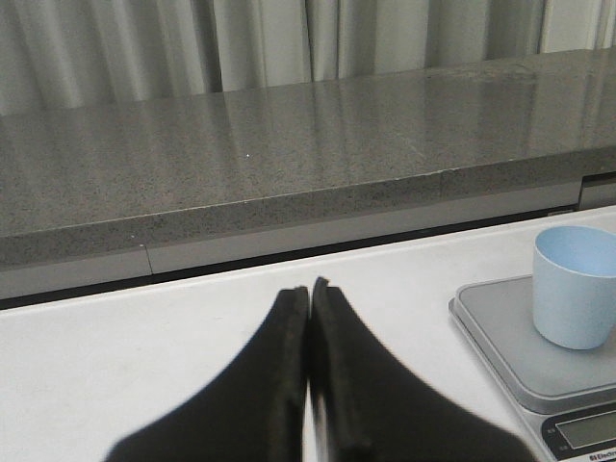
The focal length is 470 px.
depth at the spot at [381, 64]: 48 inches
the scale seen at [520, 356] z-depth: 15 inches
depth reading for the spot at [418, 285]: 21 inches
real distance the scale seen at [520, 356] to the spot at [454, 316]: 3 inches
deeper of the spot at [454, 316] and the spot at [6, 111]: the spot at [6, 111]
